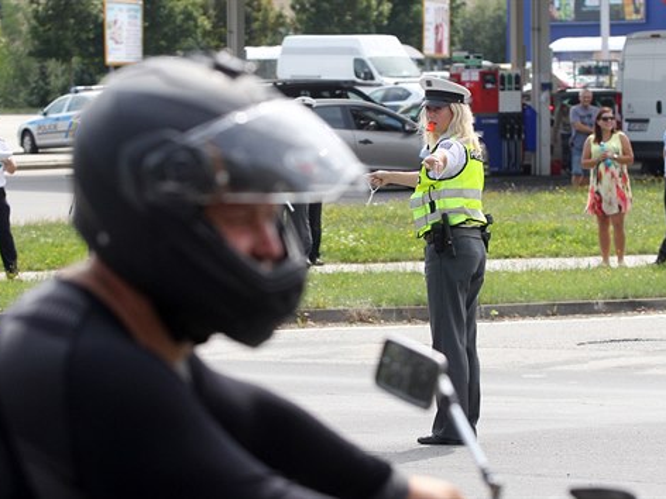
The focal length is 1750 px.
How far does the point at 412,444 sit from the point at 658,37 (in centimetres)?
2332

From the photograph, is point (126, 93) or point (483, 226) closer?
point (126, 93)

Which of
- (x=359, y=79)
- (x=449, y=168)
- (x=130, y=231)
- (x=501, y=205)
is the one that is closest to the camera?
(x=130, y=231)

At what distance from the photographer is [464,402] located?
30.1ft

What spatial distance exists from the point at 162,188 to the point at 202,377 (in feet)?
1.31

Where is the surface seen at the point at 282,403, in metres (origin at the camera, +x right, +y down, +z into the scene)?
(-0.08, 0.23, 2.63)

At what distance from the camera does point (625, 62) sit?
3222cm

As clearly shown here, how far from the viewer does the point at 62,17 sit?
70.0m

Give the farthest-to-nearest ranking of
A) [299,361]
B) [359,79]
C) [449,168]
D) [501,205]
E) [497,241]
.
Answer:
[359,79]
[501,205]
[497,241]
[299,361]
[449,168]

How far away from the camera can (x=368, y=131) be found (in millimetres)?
29984

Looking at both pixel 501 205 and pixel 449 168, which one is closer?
pixel 449 168

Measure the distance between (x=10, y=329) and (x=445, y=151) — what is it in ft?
22.5

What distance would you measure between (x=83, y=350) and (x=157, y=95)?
349mm

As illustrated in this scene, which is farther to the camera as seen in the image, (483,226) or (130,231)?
(483,226)

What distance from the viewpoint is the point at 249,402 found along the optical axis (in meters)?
2.59

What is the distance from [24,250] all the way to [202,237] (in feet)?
61.6

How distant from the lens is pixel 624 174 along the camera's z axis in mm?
18828

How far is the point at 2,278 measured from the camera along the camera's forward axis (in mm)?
19000

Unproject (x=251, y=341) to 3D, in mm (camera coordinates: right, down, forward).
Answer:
(-111, 127, 2393)

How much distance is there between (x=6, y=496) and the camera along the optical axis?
2.22 meters

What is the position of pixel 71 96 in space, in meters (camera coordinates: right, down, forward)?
(-6.64, -3.89, 44.31)

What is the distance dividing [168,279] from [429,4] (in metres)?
50.4

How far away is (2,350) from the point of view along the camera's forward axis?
2.20 meters
